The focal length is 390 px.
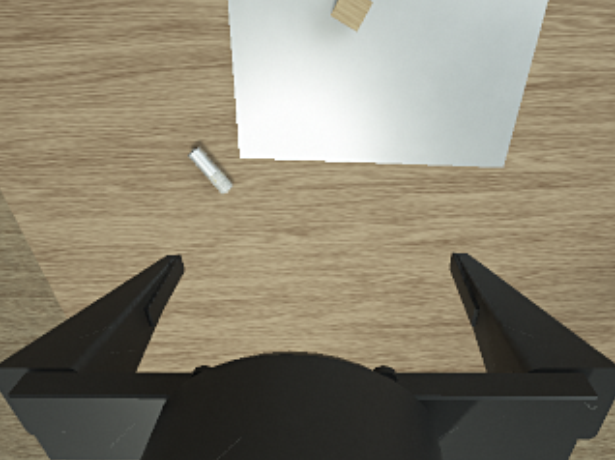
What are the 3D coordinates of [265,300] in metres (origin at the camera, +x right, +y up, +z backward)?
(-0.048, -0.084, -0.482)

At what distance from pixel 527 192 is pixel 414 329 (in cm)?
21.8

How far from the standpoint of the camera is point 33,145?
389 mm

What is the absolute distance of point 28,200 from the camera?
42.4 cm

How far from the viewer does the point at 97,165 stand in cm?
39.6

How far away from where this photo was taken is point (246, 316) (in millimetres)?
498

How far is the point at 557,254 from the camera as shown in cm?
41.9

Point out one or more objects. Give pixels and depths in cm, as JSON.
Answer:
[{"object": "battery", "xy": [209, 169], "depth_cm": 37.5}, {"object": "cube", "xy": [351, 8], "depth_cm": 27.8}]

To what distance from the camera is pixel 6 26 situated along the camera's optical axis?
328 mm

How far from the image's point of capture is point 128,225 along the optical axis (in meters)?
0.43

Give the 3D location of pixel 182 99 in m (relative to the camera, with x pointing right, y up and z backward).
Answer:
(-0.114, 0.121, -0.352)

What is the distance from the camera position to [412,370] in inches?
21.11
